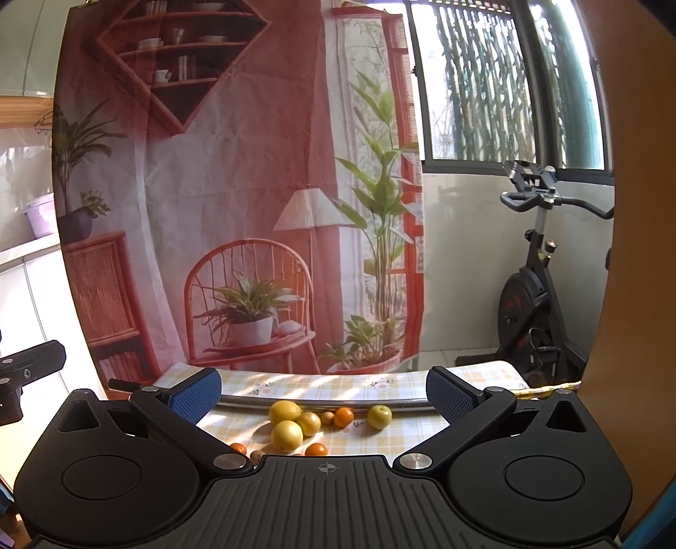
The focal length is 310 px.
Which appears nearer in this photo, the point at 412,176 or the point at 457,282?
the point at 412,176

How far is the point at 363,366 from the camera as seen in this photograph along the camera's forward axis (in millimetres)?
1177

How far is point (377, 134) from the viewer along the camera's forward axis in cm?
95.6

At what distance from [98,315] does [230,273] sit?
0.406m

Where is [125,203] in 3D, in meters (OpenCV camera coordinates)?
(-0.514, -0.239, 0.676)

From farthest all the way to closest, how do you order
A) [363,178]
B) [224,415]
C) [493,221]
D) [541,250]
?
1. [493,221]
2. [541,250]
3. [363,178]
4. [224,415]

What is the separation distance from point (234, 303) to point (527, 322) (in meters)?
1.135

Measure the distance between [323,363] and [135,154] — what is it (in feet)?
2.945

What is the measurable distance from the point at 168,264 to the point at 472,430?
0.852m

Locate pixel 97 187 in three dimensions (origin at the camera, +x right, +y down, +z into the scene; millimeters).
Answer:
(-585, -278, 626)

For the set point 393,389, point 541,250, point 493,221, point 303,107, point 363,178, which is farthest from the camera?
point 493,221

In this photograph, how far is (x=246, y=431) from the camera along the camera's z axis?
0.562m

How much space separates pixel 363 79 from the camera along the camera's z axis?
87.4cm

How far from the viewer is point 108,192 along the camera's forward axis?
2.111 feet

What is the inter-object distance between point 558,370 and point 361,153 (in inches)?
38.95

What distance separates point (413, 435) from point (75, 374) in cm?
141.3

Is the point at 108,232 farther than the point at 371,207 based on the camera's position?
No

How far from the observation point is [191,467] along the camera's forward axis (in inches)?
2.09

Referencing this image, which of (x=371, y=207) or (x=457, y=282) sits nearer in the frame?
(x=371, y=207)

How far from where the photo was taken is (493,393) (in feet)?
0.273

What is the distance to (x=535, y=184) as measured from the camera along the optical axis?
1.052 metres

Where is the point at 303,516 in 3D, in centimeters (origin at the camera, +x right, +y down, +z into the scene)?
(-0.3, 3.7, 4.3)

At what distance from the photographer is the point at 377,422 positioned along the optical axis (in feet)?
1.746
